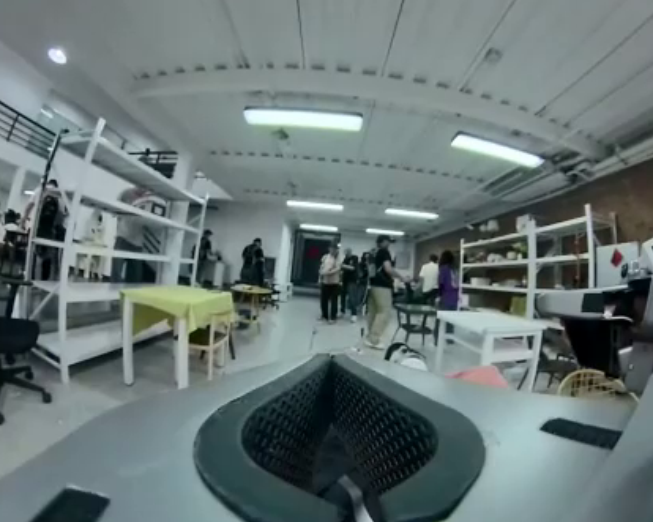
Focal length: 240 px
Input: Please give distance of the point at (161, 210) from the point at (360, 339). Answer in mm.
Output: 3436mm
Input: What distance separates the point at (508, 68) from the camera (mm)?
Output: 1402mm
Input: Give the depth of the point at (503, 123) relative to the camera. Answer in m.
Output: 1.86m
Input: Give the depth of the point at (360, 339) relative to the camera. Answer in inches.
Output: 152in
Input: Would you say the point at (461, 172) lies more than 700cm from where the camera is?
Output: no
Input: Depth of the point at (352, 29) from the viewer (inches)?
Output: 53in
